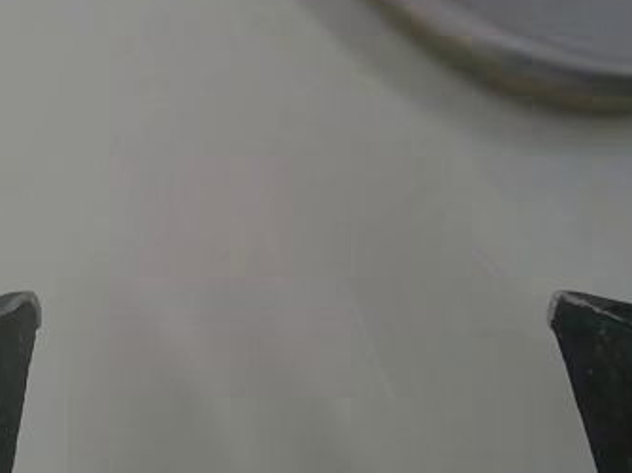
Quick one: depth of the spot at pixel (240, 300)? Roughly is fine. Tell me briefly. Close to 164 millimeters.
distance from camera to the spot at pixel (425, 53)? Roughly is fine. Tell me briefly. Maybe 195 millimeters.
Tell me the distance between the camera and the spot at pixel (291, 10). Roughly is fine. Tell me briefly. Around 198 millimeters.
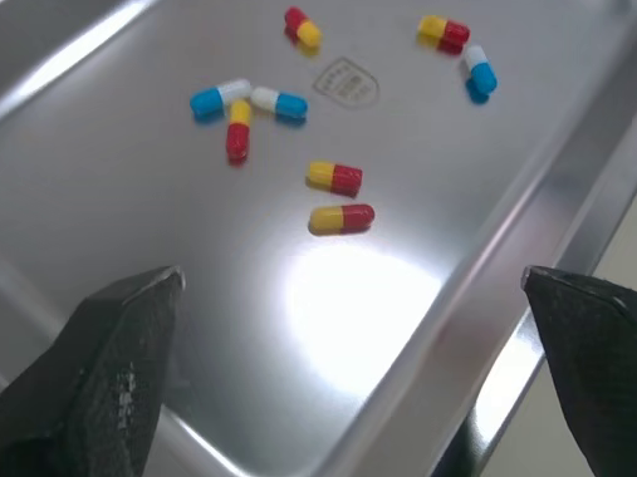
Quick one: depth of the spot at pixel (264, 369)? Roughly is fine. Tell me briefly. Close to 139 millimeters.
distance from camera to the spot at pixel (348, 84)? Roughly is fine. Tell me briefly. Maybe 185 millimeters.
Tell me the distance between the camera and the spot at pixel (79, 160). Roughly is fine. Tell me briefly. Around 161 millimeters.
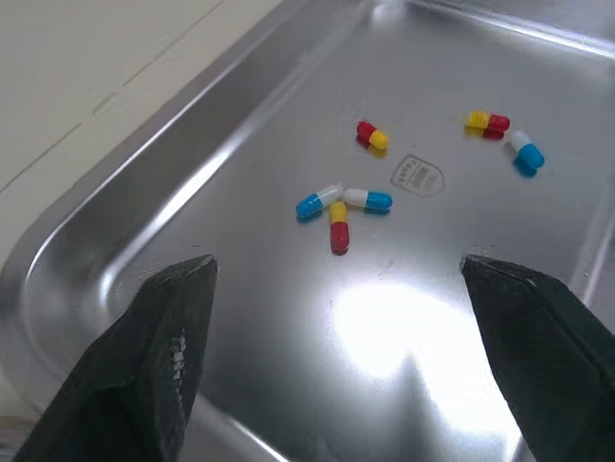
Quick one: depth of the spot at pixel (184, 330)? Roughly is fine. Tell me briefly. Close to 73 millimeters.
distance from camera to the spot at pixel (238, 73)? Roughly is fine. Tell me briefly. Maybe 188 millimeters.
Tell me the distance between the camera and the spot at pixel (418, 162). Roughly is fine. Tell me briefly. Around 177 millimeters.
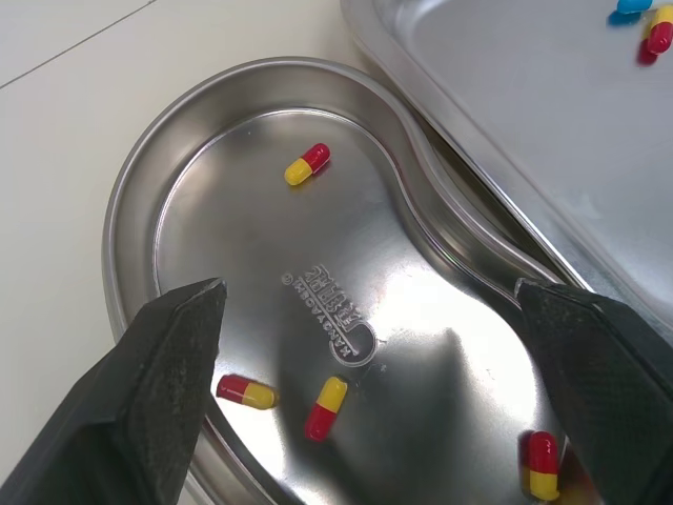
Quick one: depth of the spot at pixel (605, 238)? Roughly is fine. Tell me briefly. Close to 138 millimeters.
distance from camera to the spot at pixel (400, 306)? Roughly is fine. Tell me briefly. Maybe 139 millimeters.
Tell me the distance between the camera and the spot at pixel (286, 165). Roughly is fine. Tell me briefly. Around 165 millimeters.
